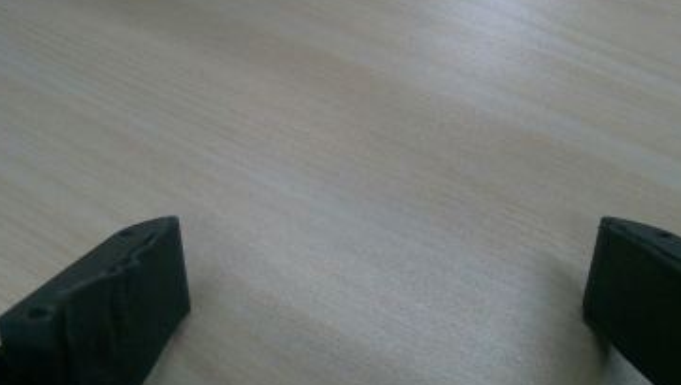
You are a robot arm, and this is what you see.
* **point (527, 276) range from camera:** 4.2 inches
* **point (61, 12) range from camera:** 6.0 inches
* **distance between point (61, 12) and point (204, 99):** 2.8 inches
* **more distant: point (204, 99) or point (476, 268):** point (204, 99)
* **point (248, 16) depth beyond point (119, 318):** 3.3 inches
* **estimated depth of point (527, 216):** 4.5 inches
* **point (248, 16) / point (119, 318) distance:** 4.7 inches
